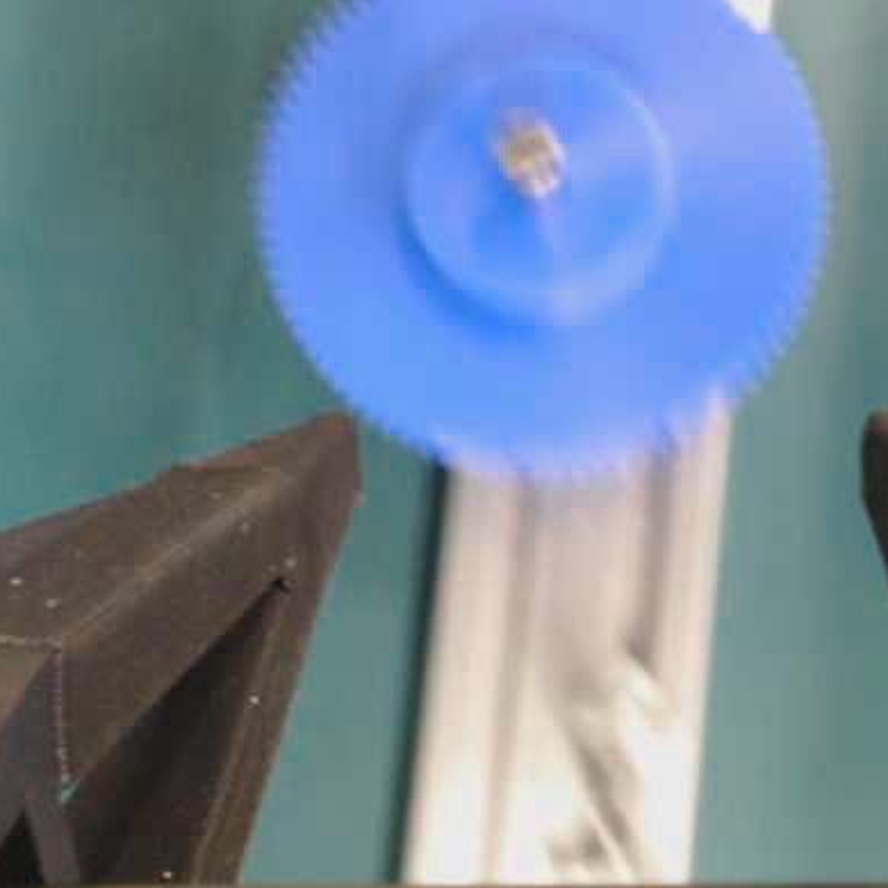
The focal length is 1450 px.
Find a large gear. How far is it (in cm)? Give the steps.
Location: (547, 176)
Edge pixels: (271, 113), (805, 302)
Size in pixels = √((805 - 271)² + (302 - 113)²) = 566 px
Actual size ≈ 11.5 cm
Distance from the camera = focal length × actual size / size in pixels = 1450 × 11.5 / 566 = 29.5 cm
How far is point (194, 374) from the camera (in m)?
0.344
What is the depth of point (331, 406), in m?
0.342
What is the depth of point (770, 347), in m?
0.293
